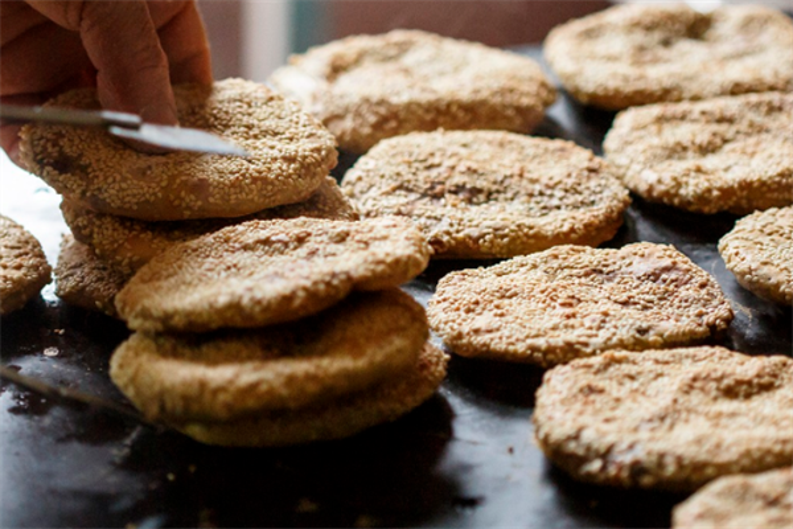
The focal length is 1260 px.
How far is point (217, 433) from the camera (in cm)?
35.7
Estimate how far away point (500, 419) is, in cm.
38.2
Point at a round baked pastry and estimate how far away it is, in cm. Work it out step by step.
Location: (189, 172)
Edges: (25, 164), (335, 148)
Apparent size = √((335 - 25)² + (164 - 148)²) = 310 px
Physical size ≈ 10.3 cm
Distance = focal length × physical size / apparent size = 1260 × 10.3 / 310 = 41.9 cm
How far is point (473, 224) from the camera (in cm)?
46.0
